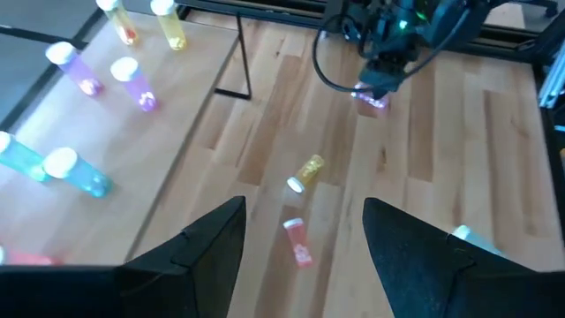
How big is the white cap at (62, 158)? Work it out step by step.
Real size ≈ 2.7 cm
Edge pixels: (50, 174), (71, 148)
Size in pixels = √((71 - 50)² + (174 - 148)²) = 33 px
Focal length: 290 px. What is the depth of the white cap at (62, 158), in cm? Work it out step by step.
Distance = focal length × real size / size in pixels = 290 × 2.7 / 33 = 23.7 cm
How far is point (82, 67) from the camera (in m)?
0.326
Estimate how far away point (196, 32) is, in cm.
39.5
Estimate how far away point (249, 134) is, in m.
0.493
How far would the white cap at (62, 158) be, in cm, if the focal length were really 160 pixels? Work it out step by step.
Distance = focal length × real size / size in pixels = 160 × 2.7 / 33 = 13.1 cm
